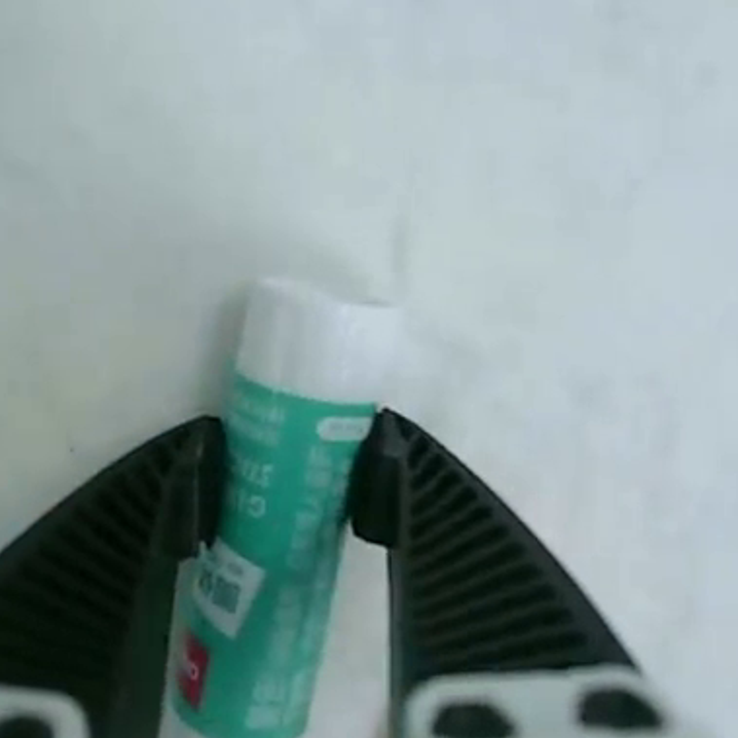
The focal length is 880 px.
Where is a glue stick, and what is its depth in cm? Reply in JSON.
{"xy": [304, 349], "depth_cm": 12.6}
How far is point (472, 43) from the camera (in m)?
0.138
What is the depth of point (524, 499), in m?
0.151
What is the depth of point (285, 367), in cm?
12.7
